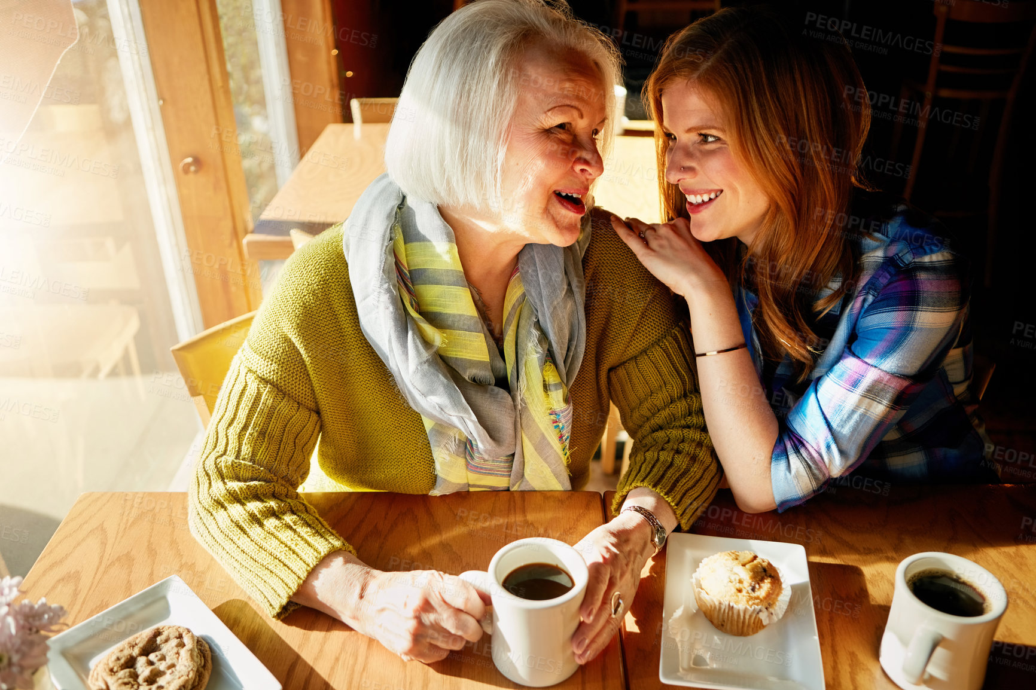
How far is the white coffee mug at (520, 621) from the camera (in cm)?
94.7
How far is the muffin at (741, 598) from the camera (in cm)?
104.8
